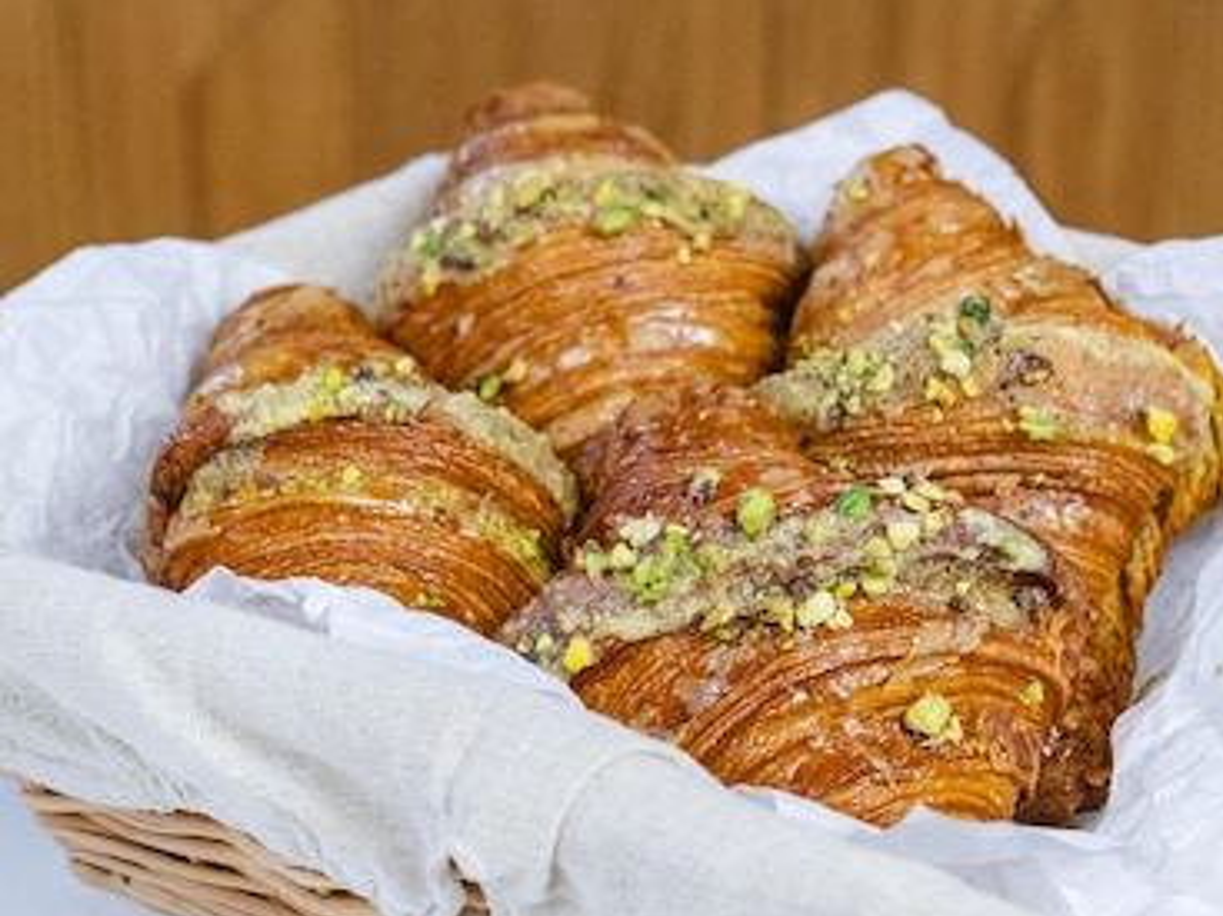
Estimate the croissant at (1014, 414)'s real width, not how big it looks in the image. In inches, please.

3.7

